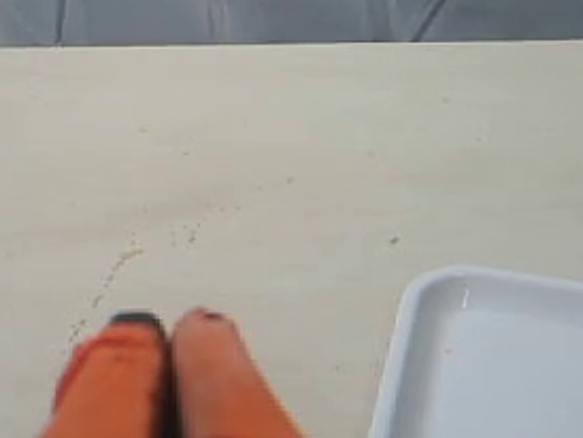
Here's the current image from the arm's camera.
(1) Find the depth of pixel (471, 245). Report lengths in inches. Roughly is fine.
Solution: around 20 inches
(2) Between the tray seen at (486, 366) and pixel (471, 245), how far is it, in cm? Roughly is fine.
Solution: around 9 centimeters
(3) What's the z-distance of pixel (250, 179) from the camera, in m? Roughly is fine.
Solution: around 0.57 meters
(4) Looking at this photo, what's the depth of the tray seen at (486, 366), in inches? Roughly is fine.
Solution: around 17 inches
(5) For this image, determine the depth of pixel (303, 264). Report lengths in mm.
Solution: around 504 millimeters
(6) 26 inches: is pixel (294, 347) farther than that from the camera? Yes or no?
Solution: no
